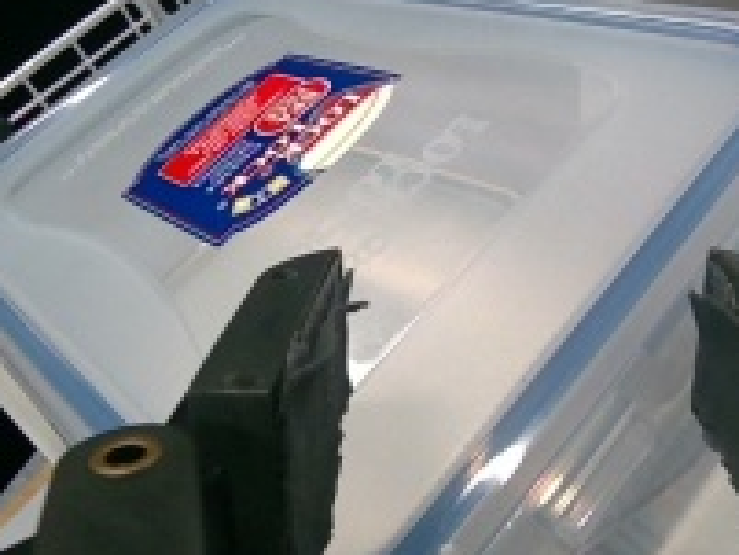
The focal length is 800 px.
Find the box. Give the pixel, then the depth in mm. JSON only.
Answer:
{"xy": [450, 215], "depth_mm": 114}

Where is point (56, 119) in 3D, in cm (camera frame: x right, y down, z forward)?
(-8.5, -4.3, 22.8)

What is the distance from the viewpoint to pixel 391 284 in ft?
0.350

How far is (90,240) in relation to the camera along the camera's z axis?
173 mm

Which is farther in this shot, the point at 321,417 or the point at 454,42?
the point at 454,42

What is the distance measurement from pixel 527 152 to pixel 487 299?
3.3cm

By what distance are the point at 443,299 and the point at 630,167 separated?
0.030 meters

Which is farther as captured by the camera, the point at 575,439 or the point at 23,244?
the point at 23,244

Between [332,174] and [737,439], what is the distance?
0.286 feet

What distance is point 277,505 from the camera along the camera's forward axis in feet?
0.234

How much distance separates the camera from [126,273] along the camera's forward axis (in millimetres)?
159

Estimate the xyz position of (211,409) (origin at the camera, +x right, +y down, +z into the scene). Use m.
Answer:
(-0.013, 0.011, 0.071)

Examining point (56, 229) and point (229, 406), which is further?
point (56, 229)

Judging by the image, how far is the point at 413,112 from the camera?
152mm

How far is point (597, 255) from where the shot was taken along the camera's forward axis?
0.304 feet

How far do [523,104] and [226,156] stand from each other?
0.228ft

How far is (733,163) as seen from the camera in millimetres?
93

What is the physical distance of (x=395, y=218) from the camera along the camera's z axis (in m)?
0.122
